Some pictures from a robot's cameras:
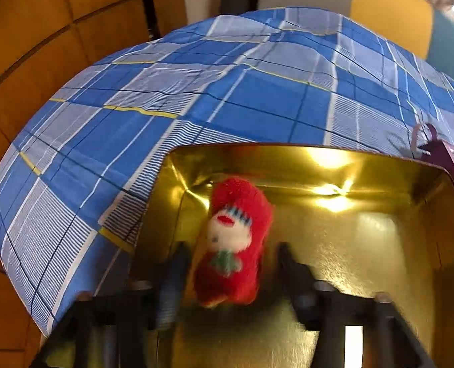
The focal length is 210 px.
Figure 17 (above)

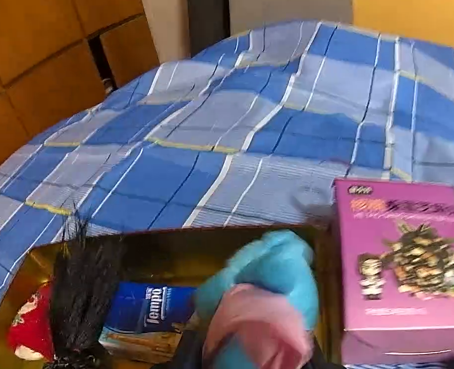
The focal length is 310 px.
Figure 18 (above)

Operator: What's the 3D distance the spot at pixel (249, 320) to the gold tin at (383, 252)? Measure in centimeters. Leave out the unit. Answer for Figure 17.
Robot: 12.8
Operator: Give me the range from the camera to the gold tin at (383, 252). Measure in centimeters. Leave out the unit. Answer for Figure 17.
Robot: 13.4
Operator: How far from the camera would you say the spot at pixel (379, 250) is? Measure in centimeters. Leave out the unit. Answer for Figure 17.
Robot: 13.5
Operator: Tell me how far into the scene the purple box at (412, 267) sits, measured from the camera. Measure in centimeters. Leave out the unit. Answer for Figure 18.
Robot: 14.4
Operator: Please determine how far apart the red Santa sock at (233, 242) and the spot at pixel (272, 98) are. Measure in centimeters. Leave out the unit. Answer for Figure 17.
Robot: 21.5
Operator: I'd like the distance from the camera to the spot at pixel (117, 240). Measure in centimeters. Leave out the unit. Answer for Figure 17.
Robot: 15.9
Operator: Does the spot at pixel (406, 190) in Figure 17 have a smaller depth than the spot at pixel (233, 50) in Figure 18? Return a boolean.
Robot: true
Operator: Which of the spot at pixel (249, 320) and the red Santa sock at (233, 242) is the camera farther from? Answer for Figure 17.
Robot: spot at pixel (249, 320)
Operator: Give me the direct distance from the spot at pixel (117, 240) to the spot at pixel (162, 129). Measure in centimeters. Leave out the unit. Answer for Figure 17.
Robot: 13.9
